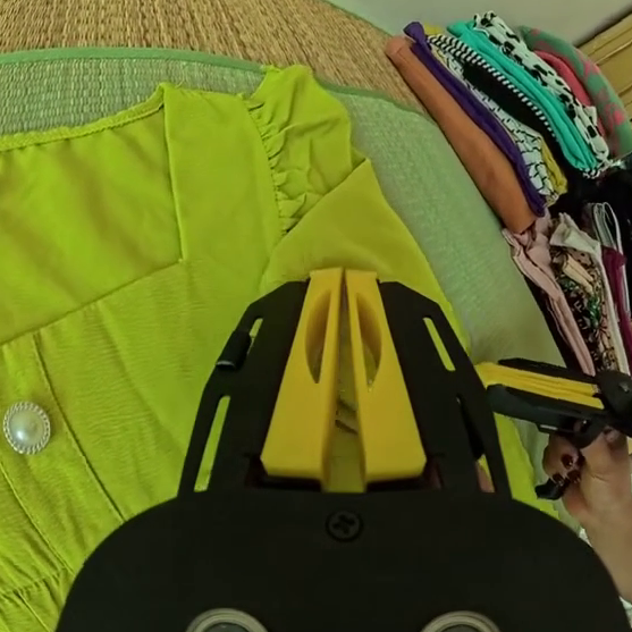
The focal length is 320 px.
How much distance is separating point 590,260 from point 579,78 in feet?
3.744

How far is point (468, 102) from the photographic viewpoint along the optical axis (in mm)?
803

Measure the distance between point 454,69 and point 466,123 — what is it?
215 mm

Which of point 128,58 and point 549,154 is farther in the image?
point 549,154

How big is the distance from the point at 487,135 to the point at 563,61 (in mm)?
1104

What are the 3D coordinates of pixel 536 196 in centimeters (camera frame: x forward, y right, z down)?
(77.8, 66.7, -35.2)

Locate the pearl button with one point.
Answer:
[27,427]

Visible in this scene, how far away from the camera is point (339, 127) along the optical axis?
463 millimetres

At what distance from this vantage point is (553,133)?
2.349 feet

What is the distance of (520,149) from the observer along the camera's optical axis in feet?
2.583

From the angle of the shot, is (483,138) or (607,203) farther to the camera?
(607,203)

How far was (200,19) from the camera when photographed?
41.4cm

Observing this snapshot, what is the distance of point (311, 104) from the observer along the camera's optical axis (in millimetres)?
439

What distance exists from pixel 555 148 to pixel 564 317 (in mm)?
597

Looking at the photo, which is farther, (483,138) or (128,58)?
(483,138)

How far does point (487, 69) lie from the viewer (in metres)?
0.748

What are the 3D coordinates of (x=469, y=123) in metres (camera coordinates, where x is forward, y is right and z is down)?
(0.833, 0.490, -0.618)

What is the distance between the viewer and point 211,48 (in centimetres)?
41.5
